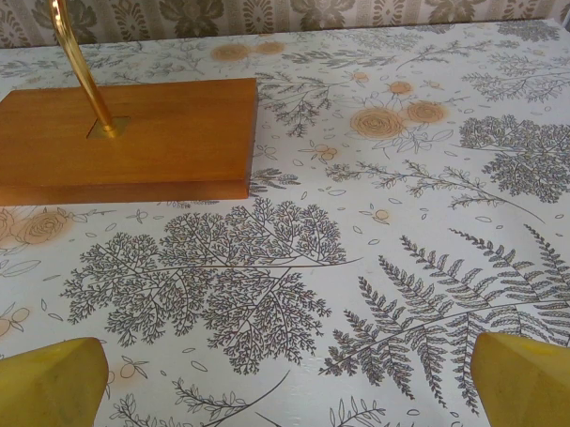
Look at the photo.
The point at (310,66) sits 13.7 in from the camera.
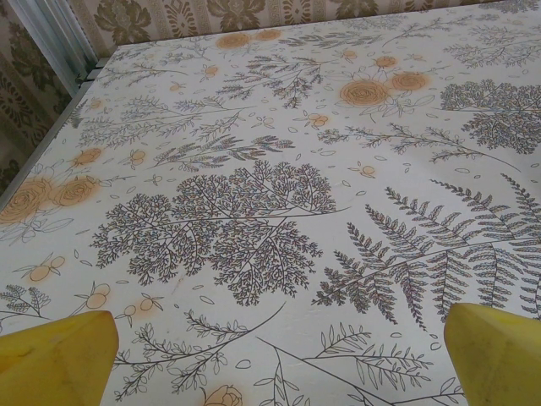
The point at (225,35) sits 15.3 in from the camera.
